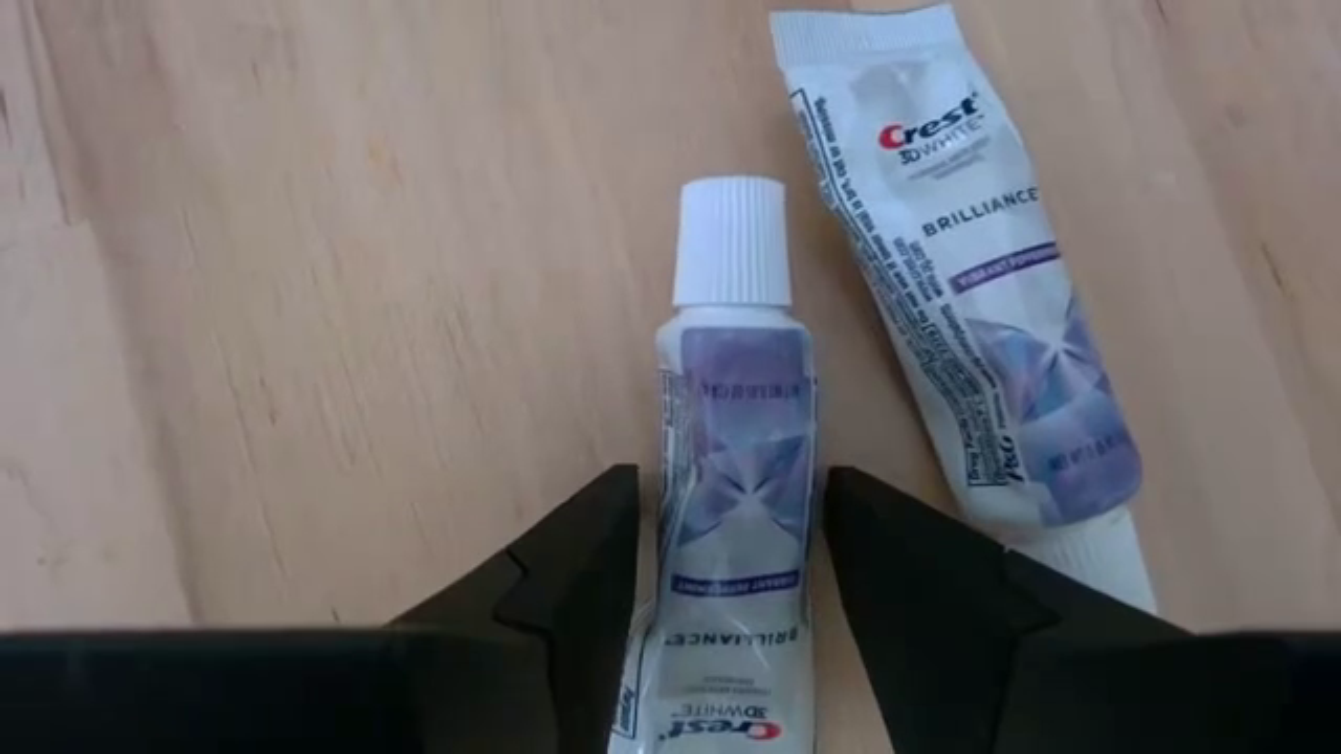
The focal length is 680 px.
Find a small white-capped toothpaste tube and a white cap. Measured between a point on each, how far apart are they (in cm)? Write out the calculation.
Small white-capped toothpaste tube: at (929, 187), depth ≈ 9.5 cm
White cap: at (734, 273), depth ≈ 9.5 cm
Gap across the image ≈ 3.0 cm
Depth gap = 9.5 - 9.5 = 0.0 cm
Distance = sqrt(gap across the image^2 + depth gap^2) = sqrt(3.0^2 + 0.0^2) = 3.0 cm
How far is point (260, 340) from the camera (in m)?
0.115
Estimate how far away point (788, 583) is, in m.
0.099
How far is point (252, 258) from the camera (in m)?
0.116
